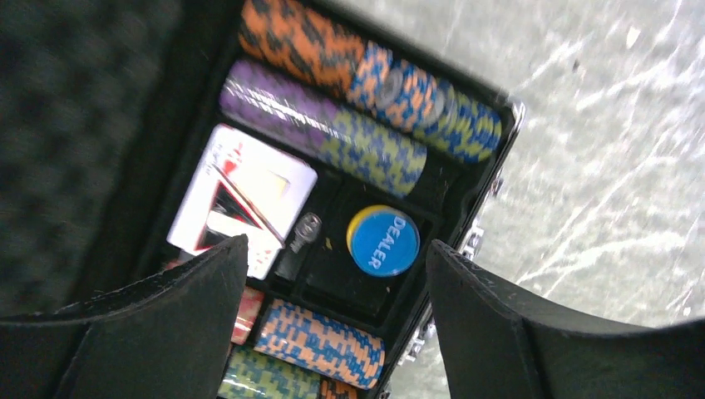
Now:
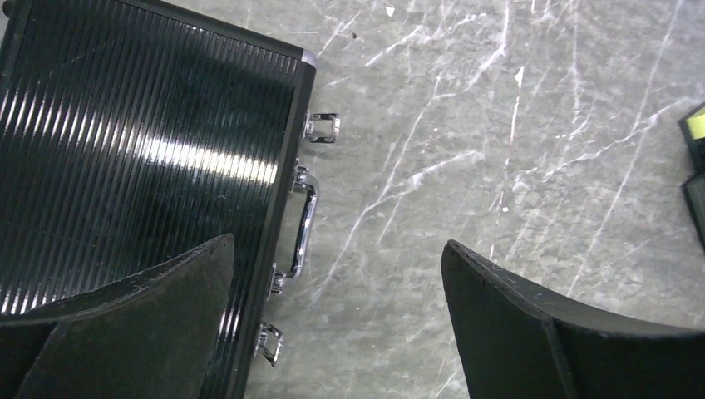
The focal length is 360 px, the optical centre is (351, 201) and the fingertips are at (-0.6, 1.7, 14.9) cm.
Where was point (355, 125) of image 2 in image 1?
[541, 178]
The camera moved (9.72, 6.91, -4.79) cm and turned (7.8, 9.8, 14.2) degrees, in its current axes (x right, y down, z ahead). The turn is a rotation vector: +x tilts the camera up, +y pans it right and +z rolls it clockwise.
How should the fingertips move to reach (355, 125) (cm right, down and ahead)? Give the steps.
Same point in image 1: (541, 178)
Lens distortion: small
Corrected for the turn = (541, 178) rotated by (-7.8, -9.8, -14.2) degrees = (463, 191)
Disparity in x = 463 - 355 = 108 px
Pixels from centre = 463 - 351 = 112 px
Depth = (focal length * move right - pixels from centre * move ahead) / disparity = (360 * 9.72 - 112 * (-4.79)) / 108 = (3499.2 - (-536.48)) / 108 = 4035.68 / 108 = 37.4 cm
Right of the camera = (x - centre x) * depth / focal length = (355 - 351) * 37.4 / 360 = 0.4 cm
Down from the camera = (y - centre y) * depth / focal length = (125 - 201) * 37.4 / 360 = -7.9 cm
From the fingertips = (right, down, depth) - fingertips = (0.4, -7.9, 37.4) - (-0.6, 1.7, 14.9) = (1.0, -9.6, 22.5) cm
If I closed now, would that point be between the fingertips? no
